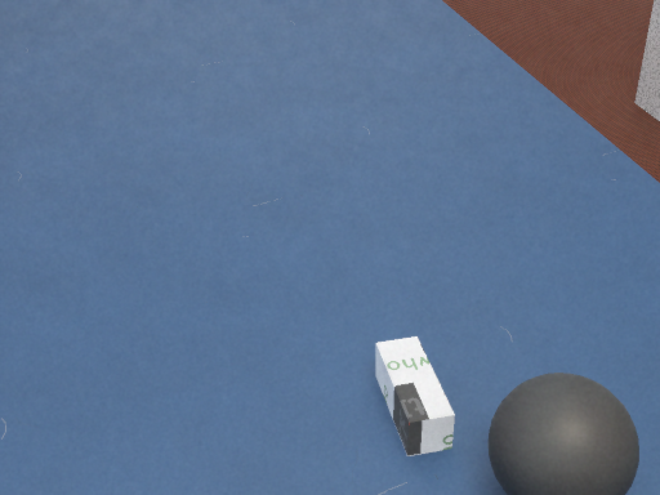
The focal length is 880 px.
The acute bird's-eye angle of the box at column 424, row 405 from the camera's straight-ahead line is 12 deg.
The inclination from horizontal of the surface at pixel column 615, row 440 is 48 deg.
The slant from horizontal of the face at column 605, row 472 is 64 deg.
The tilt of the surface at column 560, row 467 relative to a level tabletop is 62 deg.
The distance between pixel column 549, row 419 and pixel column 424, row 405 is 7 centimetres.
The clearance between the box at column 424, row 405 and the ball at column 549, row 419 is 2 centimetres.
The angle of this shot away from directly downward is 57 deg.
